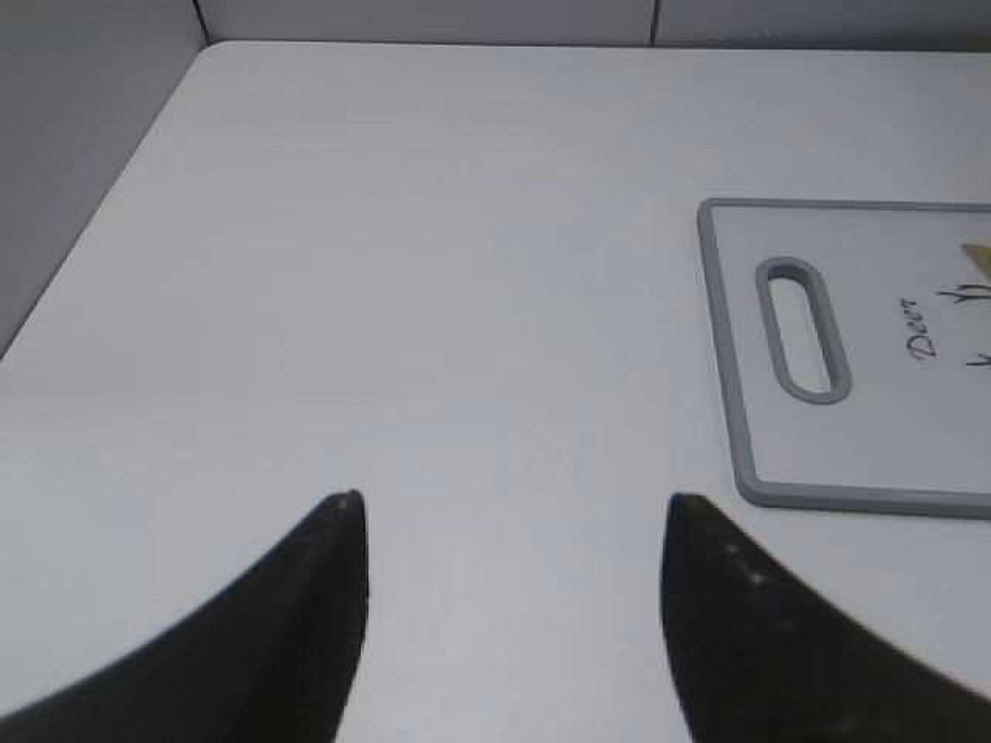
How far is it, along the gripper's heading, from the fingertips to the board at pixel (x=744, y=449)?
24.5 centimeters

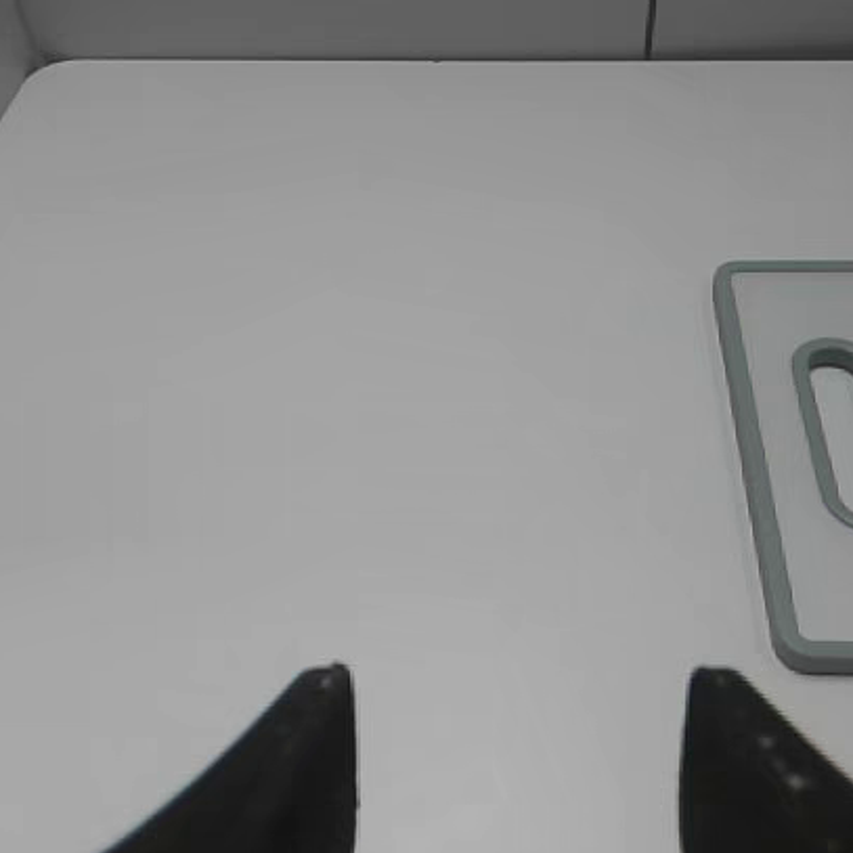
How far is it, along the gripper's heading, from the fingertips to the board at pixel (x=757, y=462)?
30.8 centimeters

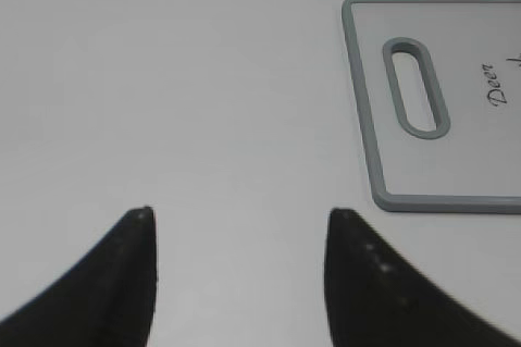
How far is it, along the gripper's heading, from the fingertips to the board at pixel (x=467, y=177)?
24.5 centimeters

